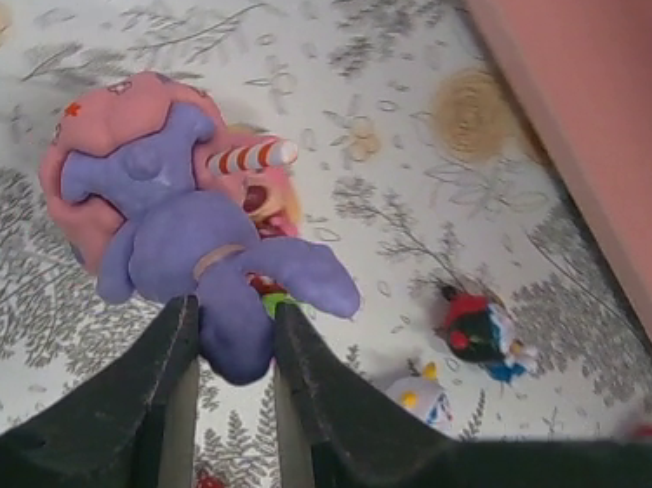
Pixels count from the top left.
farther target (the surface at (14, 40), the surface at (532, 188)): the surface at (532, 188)
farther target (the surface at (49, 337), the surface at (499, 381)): the surface at (499, 381)
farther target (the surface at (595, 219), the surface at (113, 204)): the surface at (595, 219)
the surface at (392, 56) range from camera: 27.5 centimetres
